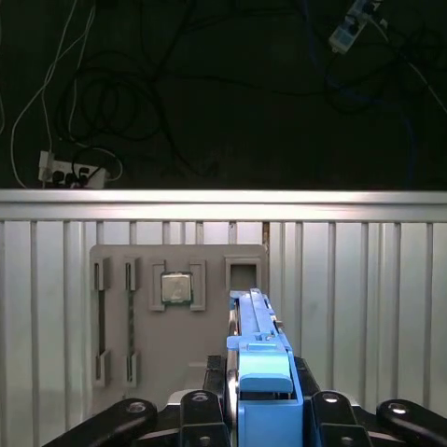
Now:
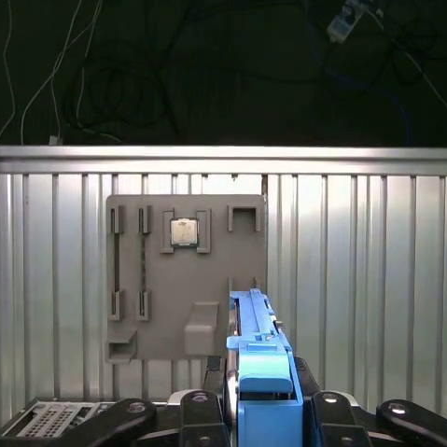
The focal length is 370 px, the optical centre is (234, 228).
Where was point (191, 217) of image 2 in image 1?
[184, 271]
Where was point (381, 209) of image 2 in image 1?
[394, 259]
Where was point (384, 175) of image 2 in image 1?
[397, 222]
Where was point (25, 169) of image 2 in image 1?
[0, 215]
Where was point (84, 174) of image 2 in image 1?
[66, 222]
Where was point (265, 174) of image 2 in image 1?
[266, 222]
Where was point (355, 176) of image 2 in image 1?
[365, 224]
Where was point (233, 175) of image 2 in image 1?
[231, 223]
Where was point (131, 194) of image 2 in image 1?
[117, 244]
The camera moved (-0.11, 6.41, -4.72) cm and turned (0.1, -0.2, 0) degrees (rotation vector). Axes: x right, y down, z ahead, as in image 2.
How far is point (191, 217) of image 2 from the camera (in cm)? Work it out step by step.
Same point in image 1: (184, 271)
Lens distortion: small
Corrected for the turn = (184, 271) rotated by (-0.1, 0.2, 0) degrees = (185, 272)
Parallax in y = 272 - 217 = 55 px
Pixels from centre = 272 - 228 = 44 px
Depth = (focal length * move down - pixels from centre * move ahead) / parallax = (370 * 6.41 - 44 * (-4.72)) / 55 = (2371.7 - (-207.68)) / 55 = 2579.38 / 55 = 46.9 cm
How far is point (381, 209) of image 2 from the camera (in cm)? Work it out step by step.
Same point in image 1: (394, 259)
Lens distortion: small
Corrected for the turn = (394, 259) rotated by (-0.1, 0.2, 0) degrees = (396, 260)
Parallax in y = 260 - 209 = 51 px
Pixels from centre = 260 - 228 = 32 px
Depth = (focal length * move down - pixels from centre * move ahead) / parallax = (370 * 6.41 - 32 * (-4.72)) / 51 = (2371.7 - (-151.04)) / 51 = 2522.74 / 51 = 49.5 cm
